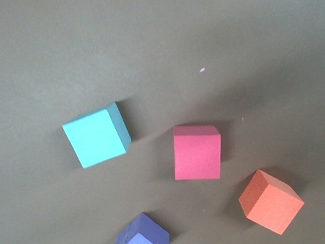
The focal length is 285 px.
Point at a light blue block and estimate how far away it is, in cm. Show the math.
Pixel: (95, 134)
Endpoints: (73, 148), (125, 125)
Apparent span = √((125 − 73)² + (148 − 125)²) = 57 px
Physical span ≈ 7.5 cm
Depth = focal length × physical span ÷ apparent span = 285 × 7.5 ÷ 57 = 37.5 cm
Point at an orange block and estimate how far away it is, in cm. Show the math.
Pixel: (271, 201)
Endpoints: (246, 187), (293, 218)
Apparent span = √((293 − 246)² + (218 − 187)²) = 56 px
Physical span ≈ 8.2 cm
Depth = focal length × physical span ÷ apparent span = 285 × 8.2 ÷ 56 = 41.7 cm
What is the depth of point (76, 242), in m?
0.46
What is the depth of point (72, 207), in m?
0.44
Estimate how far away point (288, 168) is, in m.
0.45
